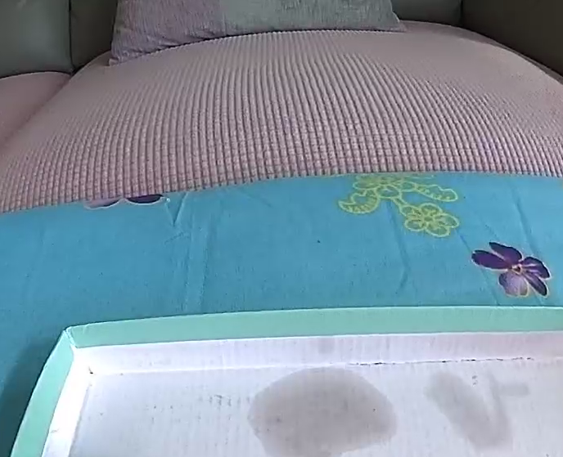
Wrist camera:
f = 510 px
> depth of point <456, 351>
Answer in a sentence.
I'd estimate 218 mm.
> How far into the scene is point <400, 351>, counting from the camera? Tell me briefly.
Close to 218 mm.
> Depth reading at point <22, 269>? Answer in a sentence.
It's 297 mm away.
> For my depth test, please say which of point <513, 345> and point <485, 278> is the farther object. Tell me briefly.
Point <485, 278>, I'd say.
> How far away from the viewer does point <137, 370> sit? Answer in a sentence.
I'd say 219 mm.
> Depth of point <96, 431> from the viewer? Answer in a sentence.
It's about 195 mm away.
